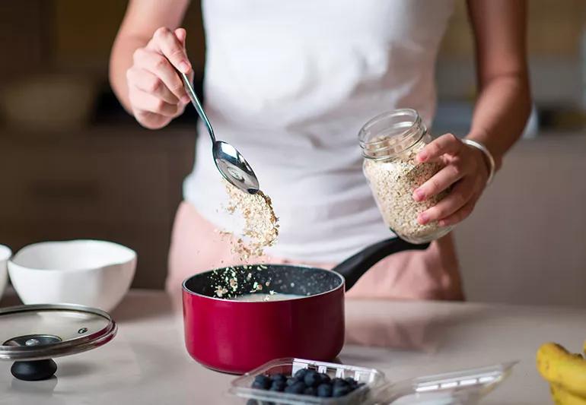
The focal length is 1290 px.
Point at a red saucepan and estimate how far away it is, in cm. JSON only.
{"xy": [272, 318], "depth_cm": 125.2}
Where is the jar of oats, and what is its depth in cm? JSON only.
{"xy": [399, 172], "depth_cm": 135.4}
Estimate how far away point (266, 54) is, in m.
1.607
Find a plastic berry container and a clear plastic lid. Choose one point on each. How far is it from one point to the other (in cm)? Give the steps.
Plastic berry container: at (377, 385), depth ≈ 115.1 cm
Clear plastic lid: at (445, 386), depth ≈ 112.9 cm
Offset in the image plane ≈ 5.8 cm
Depth offset = 115.1 - 112.9 = 2.2 cm
Straight-line distance = sqrt(offset in the image plane^2 + depth offset^2) = sqrt(5.8^2 + 2.2^2) = 6.2 cm
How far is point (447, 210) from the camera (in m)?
1.380
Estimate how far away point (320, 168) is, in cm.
162.4
